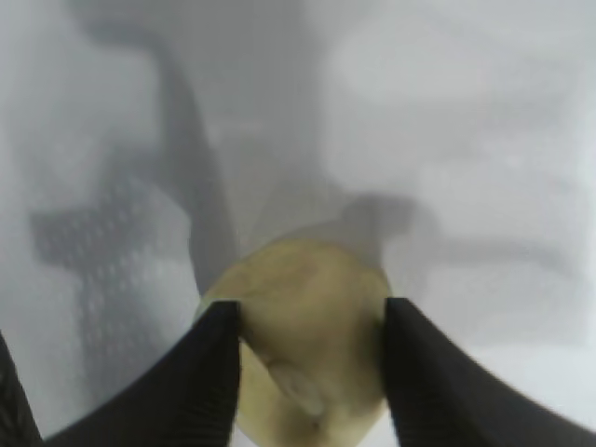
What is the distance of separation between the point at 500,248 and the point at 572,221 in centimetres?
2.2

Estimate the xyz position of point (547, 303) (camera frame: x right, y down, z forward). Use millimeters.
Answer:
(77, 28, 152)

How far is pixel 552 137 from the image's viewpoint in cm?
14.1

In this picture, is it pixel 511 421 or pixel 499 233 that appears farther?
pixel 499 233

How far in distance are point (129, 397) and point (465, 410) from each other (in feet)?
0.17

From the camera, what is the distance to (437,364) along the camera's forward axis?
0.283ft

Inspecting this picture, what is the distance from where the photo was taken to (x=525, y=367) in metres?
0.16

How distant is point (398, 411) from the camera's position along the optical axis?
0.11 m

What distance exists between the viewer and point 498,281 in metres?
0.15

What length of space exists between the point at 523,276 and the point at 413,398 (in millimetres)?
77

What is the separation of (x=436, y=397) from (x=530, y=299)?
0.09 m

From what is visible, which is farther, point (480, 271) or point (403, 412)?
point (480, 271)

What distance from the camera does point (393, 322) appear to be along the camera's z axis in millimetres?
107

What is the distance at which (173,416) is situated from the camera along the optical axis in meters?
0.07

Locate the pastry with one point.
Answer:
(307, 318)

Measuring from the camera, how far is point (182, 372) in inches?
3.35

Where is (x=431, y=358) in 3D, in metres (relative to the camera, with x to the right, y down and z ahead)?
(0.024, 0.027, 0.088)

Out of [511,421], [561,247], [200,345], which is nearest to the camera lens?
[511,421]
